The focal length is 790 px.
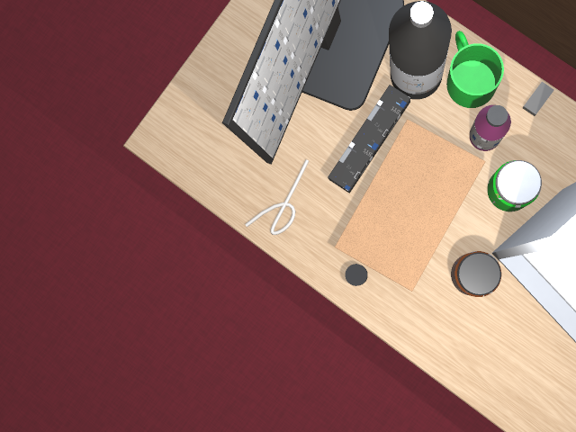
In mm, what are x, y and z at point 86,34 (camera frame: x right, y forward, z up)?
(-542, 2153, 489)

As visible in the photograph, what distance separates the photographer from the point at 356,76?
4.381 ft

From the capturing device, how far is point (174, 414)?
2.037 metres

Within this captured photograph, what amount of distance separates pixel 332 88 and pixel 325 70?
34 millimetres

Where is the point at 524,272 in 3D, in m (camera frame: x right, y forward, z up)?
(0.384, 1.267, -0.091)

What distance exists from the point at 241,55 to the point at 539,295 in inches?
25.43

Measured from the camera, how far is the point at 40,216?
212.9cm

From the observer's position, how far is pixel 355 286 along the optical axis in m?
1.317

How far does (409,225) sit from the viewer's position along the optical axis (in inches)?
50.13

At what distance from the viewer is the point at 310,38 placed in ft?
3.710

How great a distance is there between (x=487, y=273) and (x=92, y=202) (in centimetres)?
125.2

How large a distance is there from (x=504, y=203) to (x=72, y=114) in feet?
4.352

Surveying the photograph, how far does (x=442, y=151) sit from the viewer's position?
127.5 centimetres

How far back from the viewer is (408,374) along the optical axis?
1.963 metres

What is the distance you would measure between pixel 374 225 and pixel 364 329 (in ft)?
2.487

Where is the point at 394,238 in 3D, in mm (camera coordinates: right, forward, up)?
(173, 1275, -36)

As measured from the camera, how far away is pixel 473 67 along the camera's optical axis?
1.315 metres
